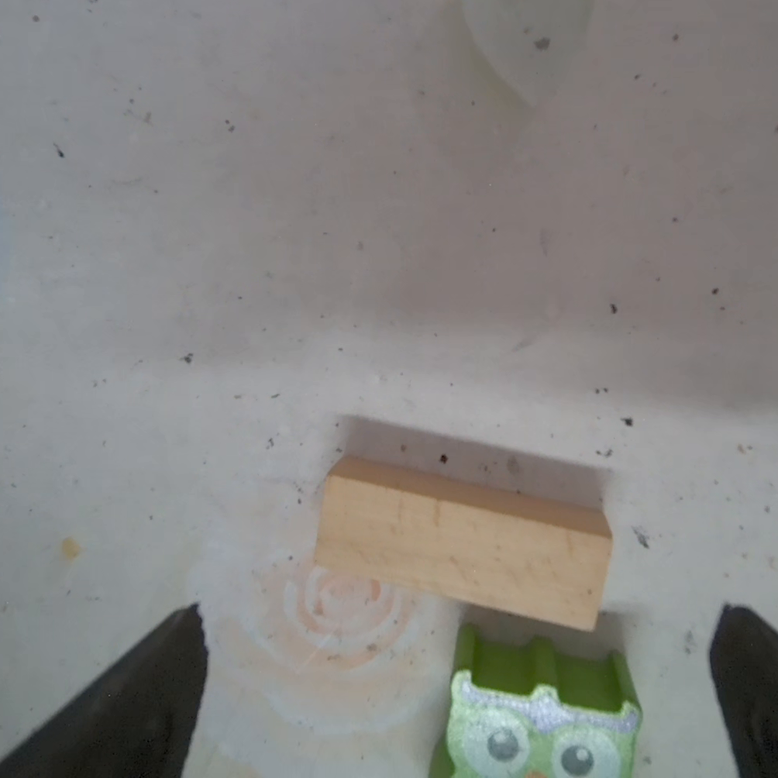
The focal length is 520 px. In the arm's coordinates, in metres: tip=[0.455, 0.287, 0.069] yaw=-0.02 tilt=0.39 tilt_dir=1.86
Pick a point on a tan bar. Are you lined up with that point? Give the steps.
Tan bar: pixel (459, 541)
Where the gripper would land: (473, 534)
Error right in the picture ≈ -0.004 m
Error up in the picture ≈ -0.002 m
Picture right, in the arm's axes = (cos(yaw), sin(yaw)) = (cos(-0.02), sin(-0.02)) = (1.000, -0.020)
Picture up, in the arm's axes = (-sin(yaw), cos(yaw)) = (0.020, 1.000)
Move = error right × picture right + error up × picture up = -0.004 × (1.000, -0.020) + (-0.002) × (0.020, 1.000) = (-0.004, -0.002) m
Target = tip + move = (0.455, 0.287) + (-0.004, -0.002) = (0.451, 0.285) m
Length of the move = √((-0.004)² + (-0.002)²) = 0.004 m
Lined up (within 0.02 m)? 0.004 < 0.02, so yes
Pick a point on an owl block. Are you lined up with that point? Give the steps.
Owl block: pixel (545, 719)
Where the gripper would land: (473, 534)
Error right in the picture ≈ 0.018 m
Error up in the picture ≈ -0.043 m
Picture right, in the arm's axes = (cos(yaw), sin(yaw)) = (cos(-0.02), sin(-0.02)) = (1.000, -0.020)
Picture up, in the arm's axes = (-sin(yaw), cos(yaw)) = (0.020, 1.000)
Move = error right × picture right + error up × picture up = 0.018 × (1.000, -0.020) + (-0.043) × (0.020, 1.000) = (0.017, -0.043) m
Target = tip + move = (0.455, 0.287) + (0.017, -0.043) = (0.472, 0.244) m
Length of the move = √(0.017² + (-0.043)²) = 0.046 m
Lined up (within 0.02 m)? 0.046 ≥ 0.02, so no
